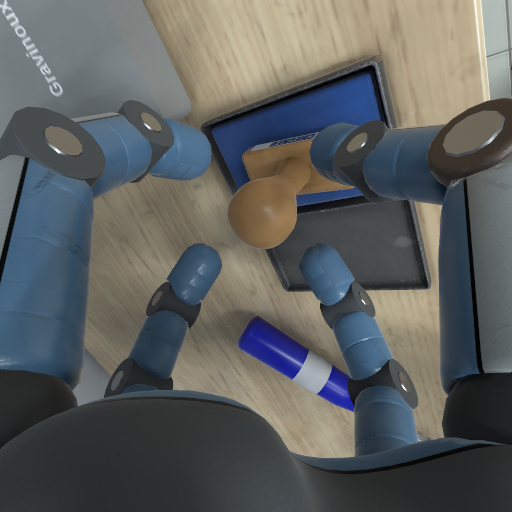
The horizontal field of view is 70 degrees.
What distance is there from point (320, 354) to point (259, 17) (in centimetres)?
27.3

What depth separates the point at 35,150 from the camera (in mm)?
77

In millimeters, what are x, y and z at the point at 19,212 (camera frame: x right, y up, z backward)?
(-44, 8, -67)

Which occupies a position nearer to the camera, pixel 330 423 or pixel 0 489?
pixel 0 489

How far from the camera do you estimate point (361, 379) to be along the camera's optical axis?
0.16 m

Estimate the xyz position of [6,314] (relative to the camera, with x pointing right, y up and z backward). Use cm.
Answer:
(-3.8, -0.9, -5.6)

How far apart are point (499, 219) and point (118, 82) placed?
0.19m

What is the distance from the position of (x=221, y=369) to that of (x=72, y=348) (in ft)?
1.34

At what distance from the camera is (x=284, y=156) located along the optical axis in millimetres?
195

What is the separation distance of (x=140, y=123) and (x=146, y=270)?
284 mm

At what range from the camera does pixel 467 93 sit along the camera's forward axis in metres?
0.17

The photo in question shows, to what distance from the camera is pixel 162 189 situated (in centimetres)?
29.6

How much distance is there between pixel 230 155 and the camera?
9.06 inches

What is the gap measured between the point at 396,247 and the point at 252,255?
114 mm

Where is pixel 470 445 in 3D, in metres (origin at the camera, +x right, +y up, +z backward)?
(0.028, -0.024, -0.047)

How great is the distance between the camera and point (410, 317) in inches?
10.54

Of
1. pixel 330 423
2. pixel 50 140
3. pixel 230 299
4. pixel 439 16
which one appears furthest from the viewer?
pixel 330 423

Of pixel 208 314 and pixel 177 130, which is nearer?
pixel 177 130

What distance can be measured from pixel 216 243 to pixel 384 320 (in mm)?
149

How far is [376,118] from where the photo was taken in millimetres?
179

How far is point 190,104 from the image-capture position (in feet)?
0.72

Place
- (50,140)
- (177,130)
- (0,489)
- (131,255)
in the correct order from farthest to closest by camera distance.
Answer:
1. (131,255)
2. (177,130)
3. (50,140)
4. (0,489)

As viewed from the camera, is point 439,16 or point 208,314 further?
point 208,314
